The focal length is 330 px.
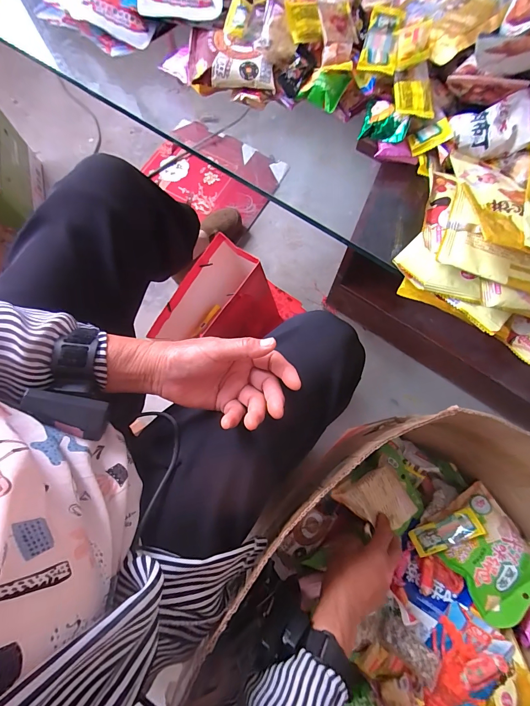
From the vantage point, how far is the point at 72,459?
10.73 inches

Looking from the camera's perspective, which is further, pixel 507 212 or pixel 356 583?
pixel 356 583

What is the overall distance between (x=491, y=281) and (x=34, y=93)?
4.813 feet

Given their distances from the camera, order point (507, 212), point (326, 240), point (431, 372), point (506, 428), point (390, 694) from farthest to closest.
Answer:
point (326, 240), point (431, 372), point (390, 694), point (506, 428), point (507, 212)

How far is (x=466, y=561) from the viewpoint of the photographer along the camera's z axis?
46.3cm

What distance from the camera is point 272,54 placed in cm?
36.0

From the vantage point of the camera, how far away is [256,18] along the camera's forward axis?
0.372 m

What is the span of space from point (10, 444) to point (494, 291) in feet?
1.229

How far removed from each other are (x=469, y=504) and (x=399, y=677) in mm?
253

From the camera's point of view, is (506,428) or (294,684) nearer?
(294,684)

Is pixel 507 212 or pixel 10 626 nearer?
pixel 10 626

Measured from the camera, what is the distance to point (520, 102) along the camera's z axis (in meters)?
0.320

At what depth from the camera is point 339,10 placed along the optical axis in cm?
36.4

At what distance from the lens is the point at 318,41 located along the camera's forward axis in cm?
36.1

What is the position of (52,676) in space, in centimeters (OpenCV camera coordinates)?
(-10.9, 16.5, 16.7)

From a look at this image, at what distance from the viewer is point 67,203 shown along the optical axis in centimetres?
35.4

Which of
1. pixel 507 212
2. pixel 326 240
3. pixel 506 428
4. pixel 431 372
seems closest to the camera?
pixel 507 212

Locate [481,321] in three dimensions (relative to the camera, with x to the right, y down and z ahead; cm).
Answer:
(19.2, -2.8, 29.0)

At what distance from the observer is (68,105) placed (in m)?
1.065

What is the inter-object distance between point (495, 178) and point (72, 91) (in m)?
1.256

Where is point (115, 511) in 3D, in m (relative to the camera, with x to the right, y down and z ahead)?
(-0.130, 0.138, 0.284)

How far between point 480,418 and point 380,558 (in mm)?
208

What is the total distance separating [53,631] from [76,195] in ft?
1.256
